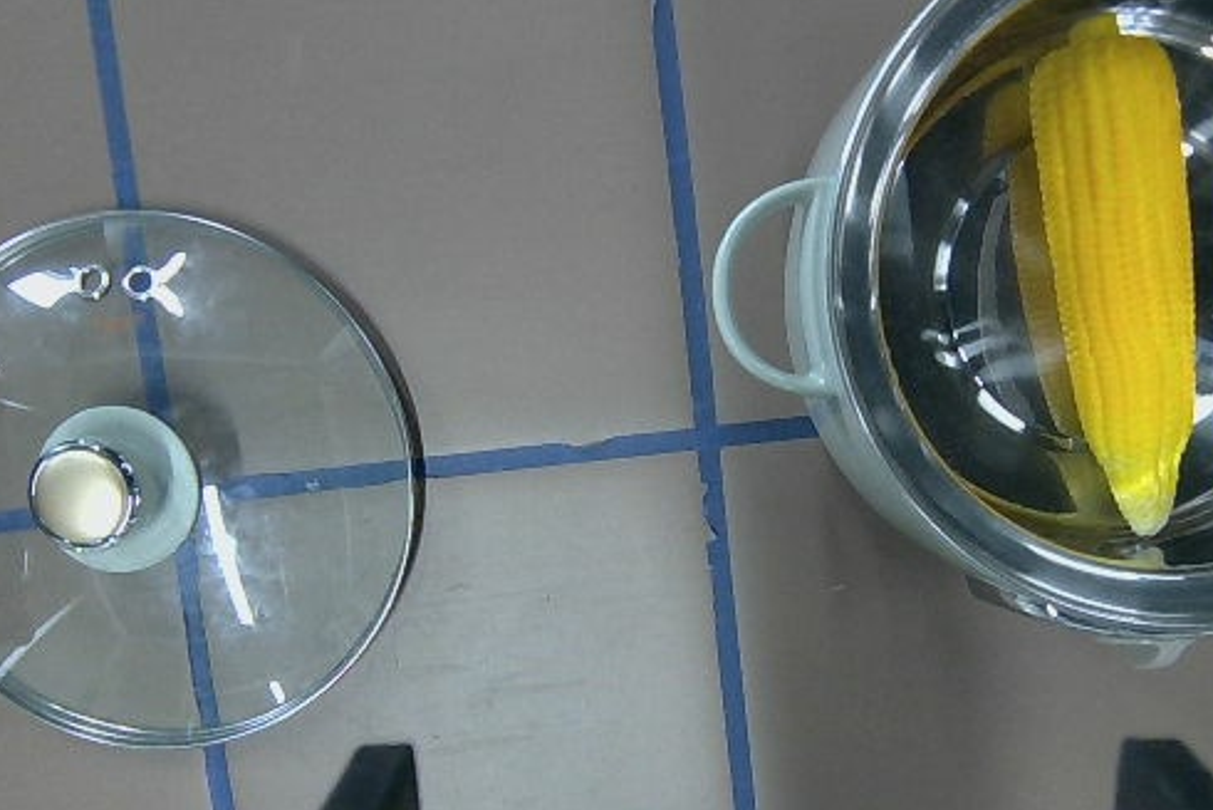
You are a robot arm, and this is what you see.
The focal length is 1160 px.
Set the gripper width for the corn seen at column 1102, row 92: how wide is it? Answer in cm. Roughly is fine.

about 5 centimetres

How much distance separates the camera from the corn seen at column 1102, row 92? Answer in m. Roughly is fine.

about 0.41 metres

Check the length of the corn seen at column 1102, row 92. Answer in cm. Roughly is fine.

about 19 centimetres

